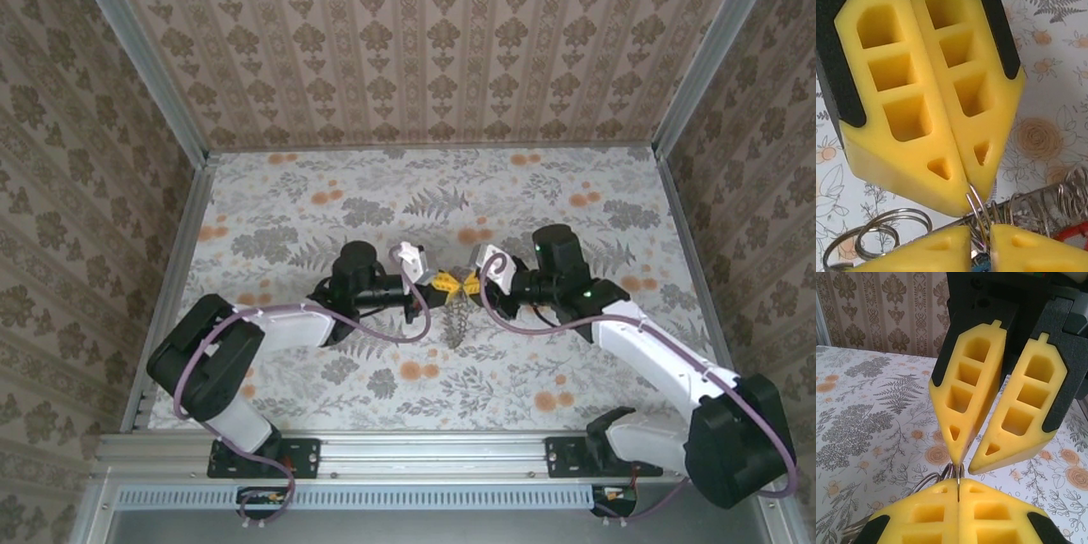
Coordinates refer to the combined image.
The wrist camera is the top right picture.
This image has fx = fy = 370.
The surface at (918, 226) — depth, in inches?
10.5 in.

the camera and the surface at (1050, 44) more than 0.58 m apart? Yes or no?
No.

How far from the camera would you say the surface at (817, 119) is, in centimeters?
30.4 cm.

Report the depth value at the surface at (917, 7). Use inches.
3.6 in.

